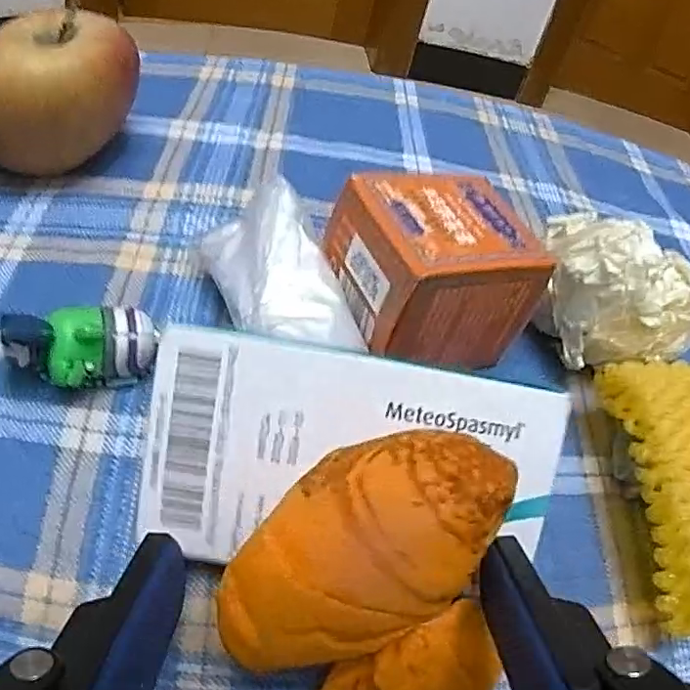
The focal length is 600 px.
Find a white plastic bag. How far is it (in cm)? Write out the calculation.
Pixel: (279, 274)
Edge pixels: (226, 307), (326, 260)
Span in pixels = √((326 − 226)² + (307 − 260)²) = 110 px
Actual span ≈ 3.0 cm
Depth = focal length × actual span ÷ span in pixels = 600 × 3.0 ÷ 110 = 16.4 cm
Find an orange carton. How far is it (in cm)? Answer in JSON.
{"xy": [435, 264], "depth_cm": 14.1}
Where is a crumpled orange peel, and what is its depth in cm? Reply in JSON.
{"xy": [366, 557], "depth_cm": 9.7}
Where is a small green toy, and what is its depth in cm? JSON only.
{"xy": [78, 347], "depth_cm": 14.0}
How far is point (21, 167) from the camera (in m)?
0.190
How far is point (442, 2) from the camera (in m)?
1.365
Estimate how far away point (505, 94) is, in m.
1.606
